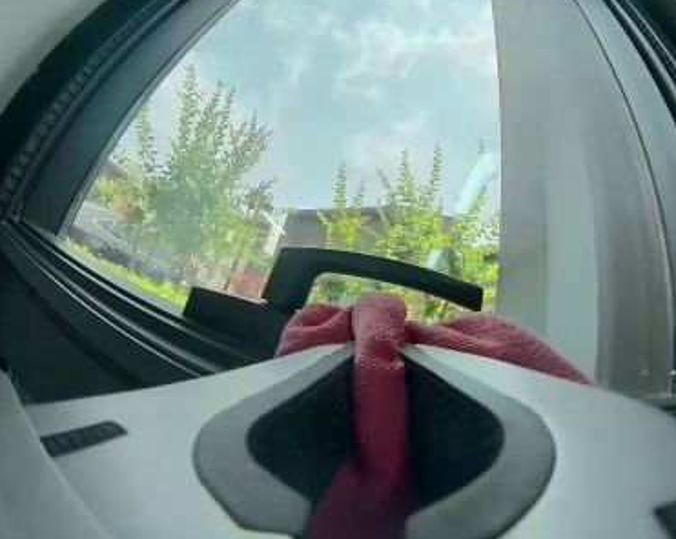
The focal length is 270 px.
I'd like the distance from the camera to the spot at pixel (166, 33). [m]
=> 0.28 m.
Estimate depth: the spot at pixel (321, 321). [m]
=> 0.12 m.
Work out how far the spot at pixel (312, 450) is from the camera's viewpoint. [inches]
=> 3 in.
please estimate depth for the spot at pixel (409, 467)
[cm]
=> 9 cm.
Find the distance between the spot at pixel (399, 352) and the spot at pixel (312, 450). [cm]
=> 4 cm.
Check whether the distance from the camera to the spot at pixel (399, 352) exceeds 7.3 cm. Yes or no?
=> Yes.
